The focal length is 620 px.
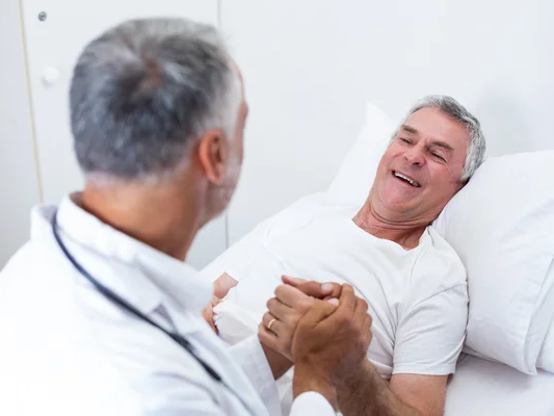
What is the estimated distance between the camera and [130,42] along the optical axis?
75 cm

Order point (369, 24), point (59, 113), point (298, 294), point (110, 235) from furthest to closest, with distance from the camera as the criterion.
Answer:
1. point (59, 113)
2. point (369, 24)
3. point (298, 294)
4. point (110, 235)

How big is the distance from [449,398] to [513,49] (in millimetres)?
901

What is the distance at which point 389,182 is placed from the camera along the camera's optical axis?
1.55 meters

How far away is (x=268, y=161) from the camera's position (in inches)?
93.5

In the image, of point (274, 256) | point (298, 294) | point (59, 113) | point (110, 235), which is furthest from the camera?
point (59, 113)

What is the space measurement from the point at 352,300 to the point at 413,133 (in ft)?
2.07

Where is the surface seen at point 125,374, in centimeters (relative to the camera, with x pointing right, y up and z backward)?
(-18, -20, -72)

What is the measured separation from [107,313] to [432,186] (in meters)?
0.98

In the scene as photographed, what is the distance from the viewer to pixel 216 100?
2.52ft

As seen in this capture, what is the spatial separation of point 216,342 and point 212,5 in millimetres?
1771

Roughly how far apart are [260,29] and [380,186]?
3.10 ft

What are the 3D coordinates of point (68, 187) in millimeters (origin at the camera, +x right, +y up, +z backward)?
(-787, 76, -2333)

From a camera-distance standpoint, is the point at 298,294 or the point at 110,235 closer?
the point at 110,235

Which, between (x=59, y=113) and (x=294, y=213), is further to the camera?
(x=59, y=113)

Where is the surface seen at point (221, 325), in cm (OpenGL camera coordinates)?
(-12, -25, -135)

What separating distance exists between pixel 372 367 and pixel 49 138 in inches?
62.0

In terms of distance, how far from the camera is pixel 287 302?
1.08 metres

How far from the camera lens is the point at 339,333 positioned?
102 centimetres

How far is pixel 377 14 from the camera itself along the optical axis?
6.15 feet

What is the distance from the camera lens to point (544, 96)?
1.56 metres

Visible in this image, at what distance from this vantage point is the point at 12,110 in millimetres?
2216

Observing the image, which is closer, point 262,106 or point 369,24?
point 369,24
